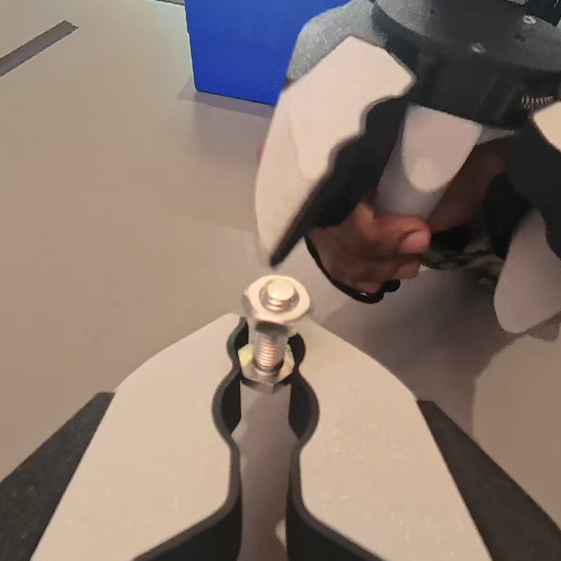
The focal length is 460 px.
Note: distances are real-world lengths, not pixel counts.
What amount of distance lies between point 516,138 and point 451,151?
1.10 inches

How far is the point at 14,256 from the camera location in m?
0.298

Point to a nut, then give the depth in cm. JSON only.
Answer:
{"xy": [276, 301], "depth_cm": 9.5}

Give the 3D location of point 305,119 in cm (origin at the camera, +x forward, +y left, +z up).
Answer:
(12.6, -0.6, 4.0)

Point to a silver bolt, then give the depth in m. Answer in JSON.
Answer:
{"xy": [266, 351], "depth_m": 0.103}

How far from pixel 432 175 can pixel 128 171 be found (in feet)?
0.897

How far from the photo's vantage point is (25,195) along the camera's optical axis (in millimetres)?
346

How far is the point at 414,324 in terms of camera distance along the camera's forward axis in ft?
0.963

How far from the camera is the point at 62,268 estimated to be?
0.295 metres

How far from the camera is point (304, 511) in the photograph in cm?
6.6

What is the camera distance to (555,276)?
0.489 ft

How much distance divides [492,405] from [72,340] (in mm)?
239

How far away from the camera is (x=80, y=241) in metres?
0.316

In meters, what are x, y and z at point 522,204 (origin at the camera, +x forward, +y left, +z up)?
(0.169, -0.084, 0.025)

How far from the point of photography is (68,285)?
28.4 cm

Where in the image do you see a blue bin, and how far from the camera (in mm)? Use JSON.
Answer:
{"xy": [256, 5], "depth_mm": 437}
